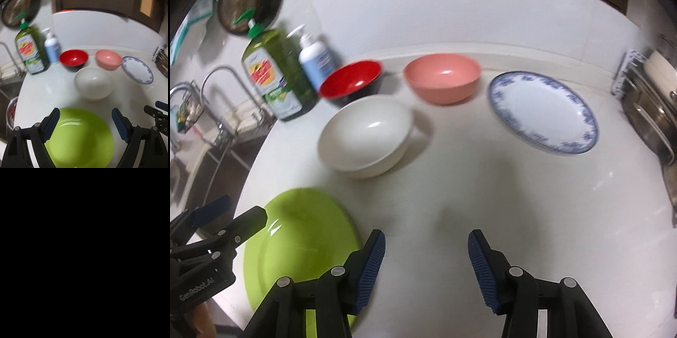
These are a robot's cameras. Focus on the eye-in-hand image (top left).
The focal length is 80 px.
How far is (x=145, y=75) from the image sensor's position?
32.8 centimetres

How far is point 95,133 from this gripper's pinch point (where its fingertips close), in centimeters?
10.2

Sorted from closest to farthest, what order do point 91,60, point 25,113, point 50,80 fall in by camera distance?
point 25,113 → point 50,80 → point 91,60

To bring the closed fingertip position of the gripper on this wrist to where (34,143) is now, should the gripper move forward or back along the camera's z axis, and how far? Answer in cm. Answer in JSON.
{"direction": "back", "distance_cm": 8.6}

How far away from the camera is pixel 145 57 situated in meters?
0.420

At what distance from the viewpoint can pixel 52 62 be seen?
1.112ft

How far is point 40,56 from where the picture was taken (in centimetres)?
26.3

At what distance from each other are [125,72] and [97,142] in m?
0.304

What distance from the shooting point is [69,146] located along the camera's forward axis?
0.155 meters

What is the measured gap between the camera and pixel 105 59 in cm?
35.6

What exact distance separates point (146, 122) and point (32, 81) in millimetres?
472

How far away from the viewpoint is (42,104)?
0.232m

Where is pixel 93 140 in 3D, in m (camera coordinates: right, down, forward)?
(0.025, 0.145, 0.167)

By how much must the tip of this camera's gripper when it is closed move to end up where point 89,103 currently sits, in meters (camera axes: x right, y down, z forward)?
(0.014, 0.019, 0.109)

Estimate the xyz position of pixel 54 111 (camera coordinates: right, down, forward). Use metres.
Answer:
(-0.038, 0.035, 0.093)

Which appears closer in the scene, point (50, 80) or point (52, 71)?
point (50, 80)

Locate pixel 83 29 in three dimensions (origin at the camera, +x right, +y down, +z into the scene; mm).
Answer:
(-5, -242, 293)

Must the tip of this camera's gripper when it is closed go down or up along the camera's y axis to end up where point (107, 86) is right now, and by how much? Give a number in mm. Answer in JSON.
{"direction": "up", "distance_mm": 35}

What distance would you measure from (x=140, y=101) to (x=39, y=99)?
0.370 metres

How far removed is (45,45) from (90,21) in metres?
0.214

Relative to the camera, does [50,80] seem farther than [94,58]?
No

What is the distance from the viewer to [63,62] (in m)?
0.304

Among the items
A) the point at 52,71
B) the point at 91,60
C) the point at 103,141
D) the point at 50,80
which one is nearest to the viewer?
the point at 103,141

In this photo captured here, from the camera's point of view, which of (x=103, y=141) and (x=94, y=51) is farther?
(x=94, y=51)

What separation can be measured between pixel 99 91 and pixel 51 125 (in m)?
0.209

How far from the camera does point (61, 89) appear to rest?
0.878 feet

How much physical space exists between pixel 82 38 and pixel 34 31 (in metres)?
0.216
